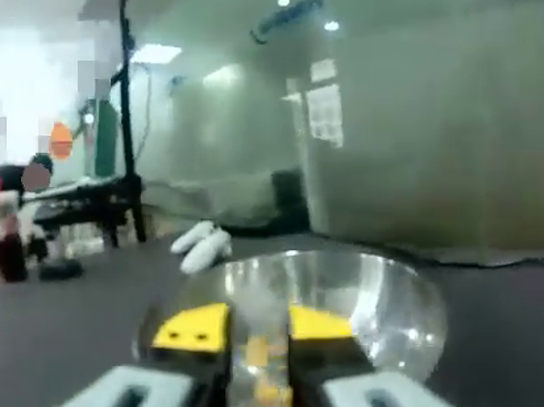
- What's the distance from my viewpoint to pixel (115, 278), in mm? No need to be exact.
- 446 mm
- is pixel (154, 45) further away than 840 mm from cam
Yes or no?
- yes
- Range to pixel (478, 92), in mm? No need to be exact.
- 341 mm
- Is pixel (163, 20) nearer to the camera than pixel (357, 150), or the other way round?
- pixel (357, 150)
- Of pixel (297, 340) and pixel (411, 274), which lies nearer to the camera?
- pixel (297, 340)
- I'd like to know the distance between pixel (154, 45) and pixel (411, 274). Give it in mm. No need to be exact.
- 1406 mm
